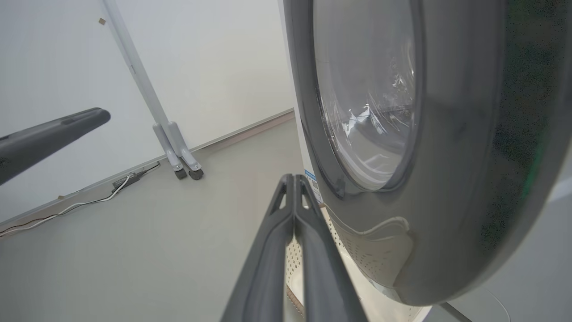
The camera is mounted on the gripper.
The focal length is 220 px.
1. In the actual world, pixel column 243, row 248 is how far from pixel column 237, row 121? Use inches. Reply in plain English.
The distance of pixel column 243, row 248 from pixel column 237, row 121 is about 28.8 inches.
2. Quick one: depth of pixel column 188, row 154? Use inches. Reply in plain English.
In this image, the depth of pixel column 188, row 154 is roughly 40.7 inches.
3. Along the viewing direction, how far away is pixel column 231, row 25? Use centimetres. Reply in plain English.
The estimated depth of pixel column 231, row 25 from the camera is 98.3 centimetres.
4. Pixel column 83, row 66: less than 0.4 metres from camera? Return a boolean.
False
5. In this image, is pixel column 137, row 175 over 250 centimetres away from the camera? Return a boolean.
False
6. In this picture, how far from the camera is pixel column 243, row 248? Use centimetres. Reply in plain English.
Pixel column 243, row 248 has a depth from the camera of 60.5 centimetres.
